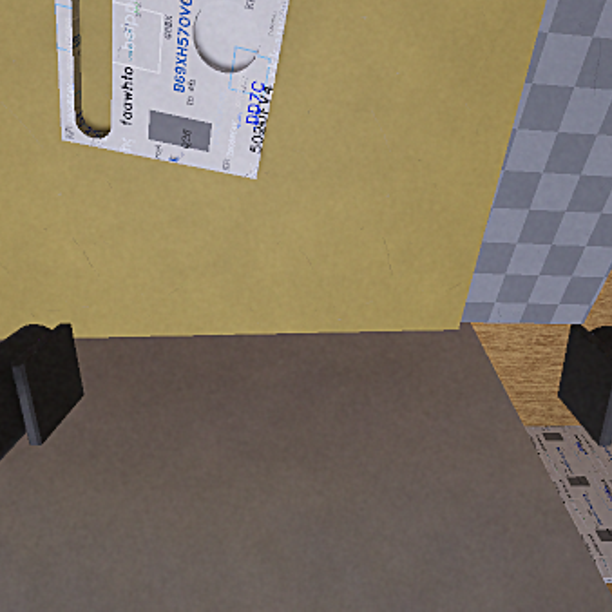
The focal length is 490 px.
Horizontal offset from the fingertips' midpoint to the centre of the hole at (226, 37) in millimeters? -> 47 mm
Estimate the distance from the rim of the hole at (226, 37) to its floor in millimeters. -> 13 mm
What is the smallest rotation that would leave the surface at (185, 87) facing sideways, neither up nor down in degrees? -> 90°
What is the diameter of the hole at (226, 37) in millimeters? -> 51 mm
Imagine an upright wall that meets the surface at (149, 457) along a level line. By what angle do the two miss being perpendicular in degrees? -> 90°
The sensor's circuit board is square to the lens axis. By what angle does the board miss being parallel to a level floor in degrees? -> 38°
